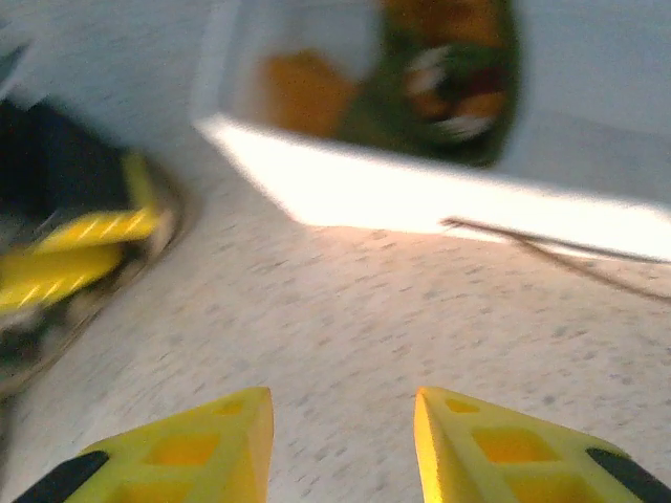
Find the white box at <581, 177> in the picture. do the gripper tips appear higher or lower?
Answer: lower
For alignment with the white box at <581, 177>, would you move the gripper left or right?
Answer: right
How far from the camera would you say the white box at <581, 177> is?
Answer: ~197 mm
